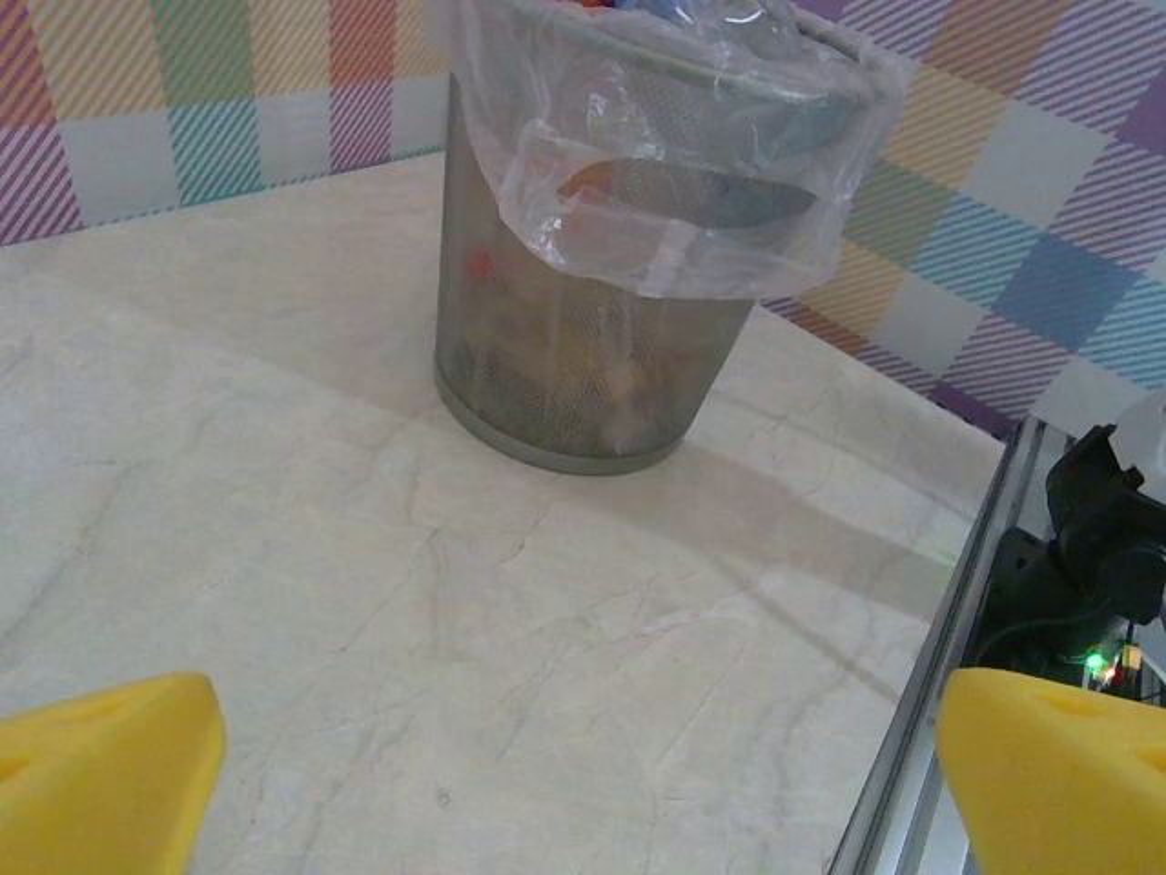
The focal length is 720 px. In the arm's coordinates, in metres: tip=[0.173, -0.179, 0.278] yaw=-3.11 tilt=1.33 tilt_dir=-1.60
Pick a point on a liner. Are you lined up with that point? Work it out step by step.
Liner: pixel (691, 237)
Where the gripper would land if lowered straight down: below the image
Gap right in the image ~ 0.075 m
Gap up in the image ~ 0.297 m
Image right, in the arm's axes = (cos(yaw), sin(yaw)) = (cos(-3.11), sin(-3.11)) = (-1.000, -0.032)
Image up, in the arm's axes = (-sin(yaw), cos(yaw)) = (0.032, -1.000)
Move = gap right * image right + gap up * image up = 0.075 * (-1.000, -0.032) + 0.297 * (0.032, -1.000) = (-0.065, -0.299) m
New position = tip + move = (0.173, -0.179) + (-0.065, -0.299) = (0.108, -0.478) m
Length of the move = sqrt((-0.065)**2 + (-0.299)**2) = 0.306 m
Lined up (within 0.02 m)? 0.306 >= 0.02, so no
